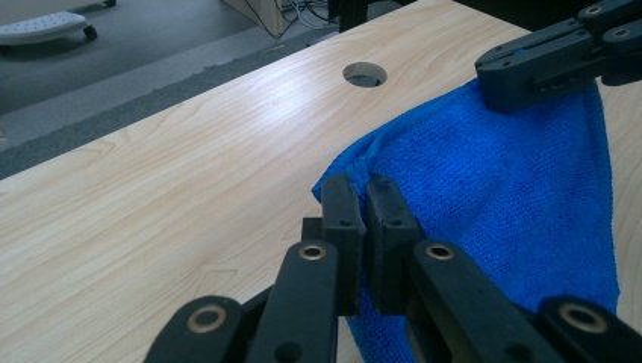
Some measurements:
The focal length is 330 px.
**Question:** what is distance of the spot at pixel [626, 68] to the camera
**Answer:** About 12.0 centimetres from the camera.

**Question:** In terms of depth, which comes first from the camera: the spot at pixel [174, 229] or the spot at pixel [126, 35]?
**Answer:** That's the spot at pixel [174, 229].

**Question:** hey which is further back, the spot at pixel [64, 97] or the spot at pixel [441, 276]
**Answer:** The spot at pixel [64, 97] lies farther out.

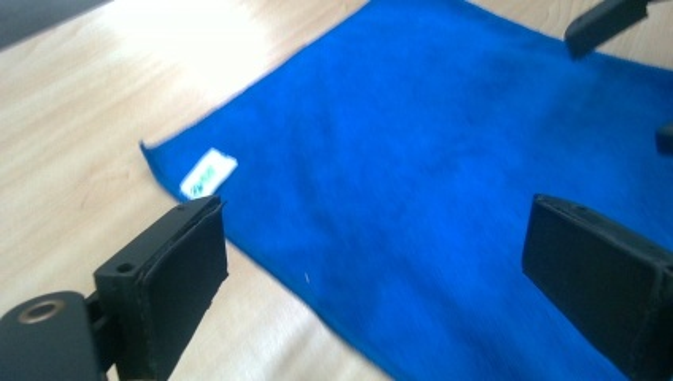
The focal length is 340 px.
**Question:** what is distance of the spot at pixel [335, 291] to the camera
**Answer:** About 17.6 centimetres from the camera.

**Question:** In terms of depth, which comes first from the camera: the spot at pixel [245, 177] or the spot at pixel [649, 308]?
**Answer:** That's the spot at pixel [649, 308].

**Question:** hey which is further back, the spot at pixel [143, 361] or the spot at pixel [75, 115]
**Answer:** The spot at pixel [75, 115] lies farther out.

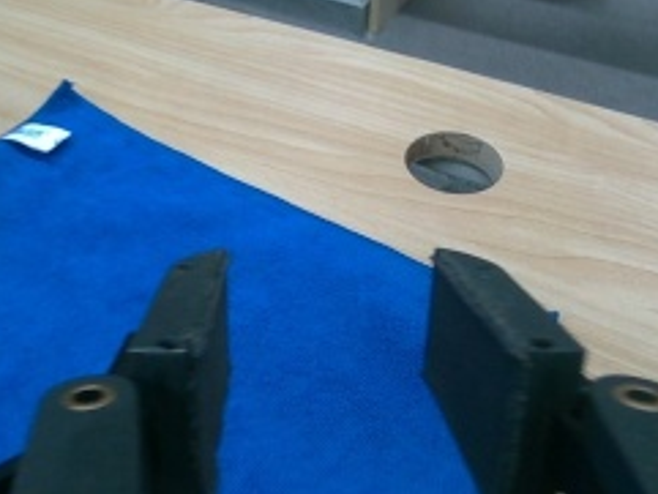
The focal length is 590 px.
**Question:** what is distance of the spot at pixel [364, 274] to the camera
**Answer:** About 25.9 centimetres from the camera.

**Question:** In terms of depth, which comes first from the camera: the spot at pixel [167, 347] or the spot at pixel [233, 15]?
**Answer:** That's the spot at pixel [167, 347].

**Question:** hey which is further back, the spot at pixel [143, 189] or the spot at pixel [307, 15]
**Answer:** The spot at pixel [307, 15] lies farther out.

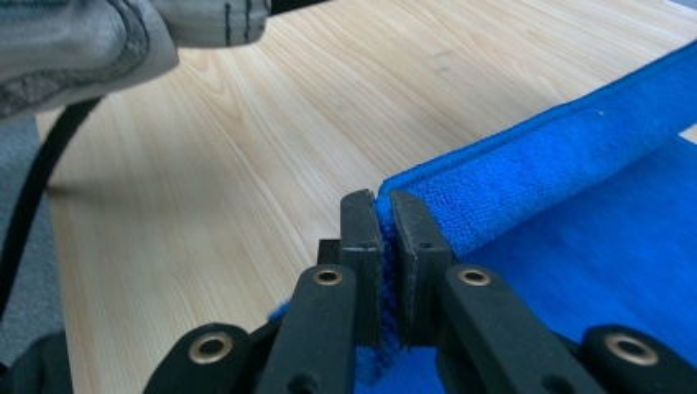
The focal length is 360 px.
**Question:** what is distance of the spot at pixel [71, 212] to the camera
**Answer:** About 21.2 centimetres from the camera.

**Question:** In terms of depth, which comes first from the camera: the spot at pixel [201, 278] or the spot at pixel [99, 109]?
**Answer:** That's the spot at pixel [201, 278].

**Question:** hey which is further back, the spot at pixel [226, 222] or the spot at pixel [148, 350]
**Answer:** The spot at pixel [226, 222] lies farther out.

